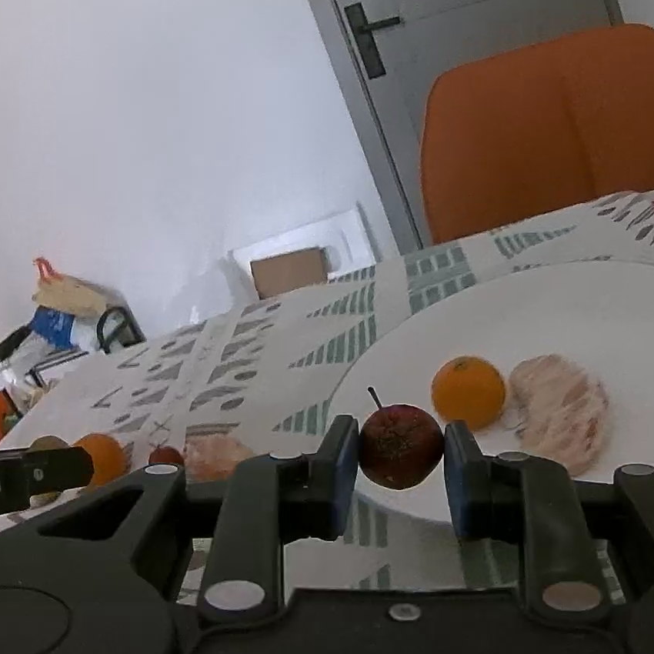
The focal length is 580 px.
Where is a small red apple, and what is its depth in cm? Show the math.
Position in the image: (401, 445)
Opposite edges: (378, 484), (413, 405)
Span in the image = √((413 − 378)² + (484 − 405)²) = 86 px
Actual span ≈ 2.0 cm
Depth = focal length × actual span ÷ span in the image = 580 × 2.0 ÷ 86 = 13.5 cm
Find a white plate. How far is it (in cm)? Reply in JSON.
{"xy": [634, 315], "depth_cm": 29.7}
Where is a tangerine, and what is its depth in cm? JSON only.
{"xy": [467, 389], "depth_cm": 27.9}
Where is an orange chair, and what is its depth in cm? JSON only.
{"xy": [582, 123], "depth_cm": 77.1}
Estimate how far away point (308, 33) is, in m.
1.575
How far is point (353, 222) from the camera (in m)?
1.770
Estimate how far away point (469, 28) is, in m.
1.559
